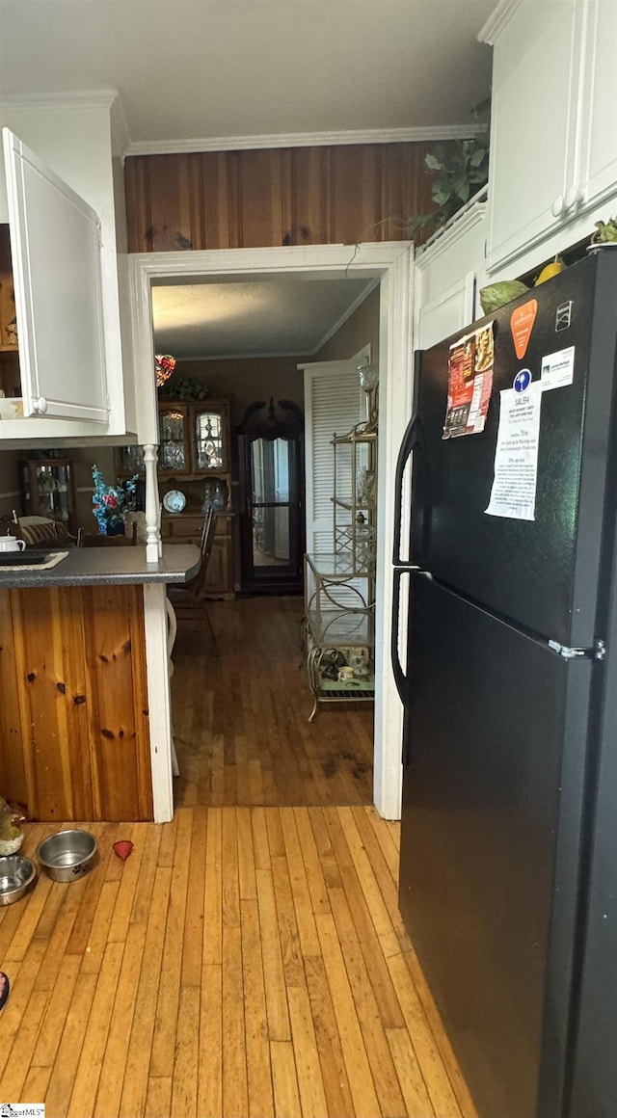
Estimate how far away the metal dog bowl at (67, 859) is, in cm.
218.6
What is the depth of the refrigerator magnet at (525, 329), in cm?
100.2
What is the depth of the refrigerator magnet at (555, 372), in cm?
89.3
